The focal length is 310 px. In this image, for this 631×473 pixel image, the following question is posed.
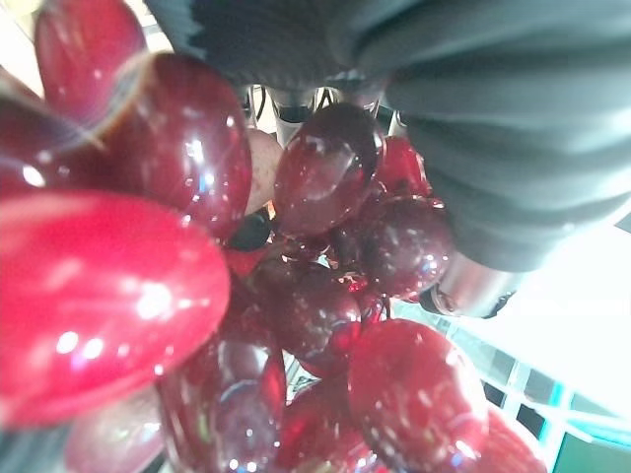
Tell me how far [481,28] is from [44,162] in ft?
0.244

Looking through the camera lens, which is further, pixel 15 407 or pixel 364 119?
pixel 364 119

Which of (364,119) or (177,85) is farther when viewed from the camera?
(364,119)

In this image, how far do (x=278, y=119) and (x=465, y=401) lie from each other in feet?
0.323

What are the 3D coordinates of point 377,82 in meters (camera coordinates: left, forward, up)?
(-0.010, 0.056, 0.032)

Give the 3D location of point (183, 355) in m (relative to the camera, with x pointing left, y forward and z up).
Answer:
(0.029, 0.065, -0.021)

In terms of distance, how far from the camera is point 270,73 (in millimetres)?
68

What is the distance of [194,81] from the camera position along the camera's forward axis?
6.3cm

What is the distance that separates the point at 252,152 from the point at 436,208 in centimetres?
5.2

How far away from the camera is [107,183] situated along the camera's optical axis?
0.064 metres

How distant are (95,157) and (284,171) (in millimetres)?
42

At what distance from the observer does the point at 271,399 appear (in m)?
0.073

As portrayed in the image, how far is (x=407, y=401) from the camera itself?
0.231 feet

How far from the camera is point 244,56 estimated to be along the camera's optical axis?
63mm

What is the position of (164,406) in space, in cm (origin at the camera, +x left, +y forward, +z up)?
(3.4, 6.7, -3.2)

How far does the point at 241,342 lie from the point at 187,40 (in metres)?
0.064

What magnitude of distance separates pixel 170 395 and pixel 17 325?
0.032m

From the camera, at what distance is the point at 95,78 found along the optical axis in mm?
63

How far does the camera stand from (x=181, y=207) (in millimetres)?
67

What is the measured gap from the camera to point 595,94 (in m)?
0.039
